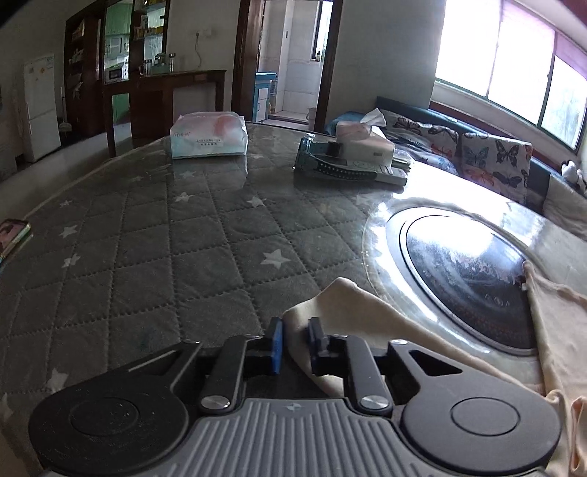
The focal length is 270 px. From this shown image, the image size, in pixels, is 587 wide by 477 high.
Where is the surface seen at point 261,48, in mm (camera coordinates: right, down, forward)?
(-525, -3219, 3251)

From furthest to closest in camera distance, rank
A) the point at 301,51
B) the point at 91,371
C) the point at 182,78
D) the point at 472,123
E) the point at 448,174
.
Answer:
the point at 301,51 > the point at 472,123 > the point at 182,78 > the point at 448,174 > the point at 91,371

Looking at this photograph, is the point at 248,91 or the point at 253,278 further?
the point at 248,91

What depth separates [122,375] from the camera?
0.201ft

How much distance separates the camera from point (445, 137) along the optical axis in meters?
1.579

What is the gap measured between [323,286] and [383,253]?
8.5cm

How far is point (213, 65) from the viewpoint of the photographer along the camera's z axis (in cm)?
196.4

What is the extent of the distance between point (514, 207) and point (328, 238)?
0.518 m

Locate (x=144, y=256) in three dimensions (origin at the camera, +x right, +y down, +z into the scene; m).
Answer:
(-0.137, -0.001, 0.220)

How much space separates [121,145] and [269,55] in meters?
2.662

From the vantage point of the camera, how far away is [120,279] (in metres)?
0.195

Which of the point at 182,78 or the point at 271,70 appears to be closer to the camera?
the point at 182,78

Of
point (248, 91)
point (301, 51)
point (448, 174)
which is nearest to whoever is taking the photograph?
point (448, 174)

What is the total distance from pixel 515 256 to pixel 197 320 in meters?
0.417

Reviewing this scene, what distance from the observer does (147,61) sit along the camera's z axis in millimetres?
1784

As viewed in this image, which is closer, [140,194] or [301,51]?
[140,194]

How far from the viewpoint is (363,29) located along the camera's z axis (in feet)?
4.822

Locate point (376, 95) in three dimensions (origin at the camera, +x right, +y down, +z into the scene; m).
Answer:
(0.632, -1.255, 1.763)

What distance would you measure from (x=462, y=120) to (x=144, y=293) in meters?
2.591

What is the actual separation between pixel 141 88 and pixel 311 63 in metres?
3.035

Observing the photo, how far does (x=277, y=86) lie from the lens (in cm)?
368.4

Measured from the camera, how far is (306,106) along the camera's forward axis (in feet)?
13.033

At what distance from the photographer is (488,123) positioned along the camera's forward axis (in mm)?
1814
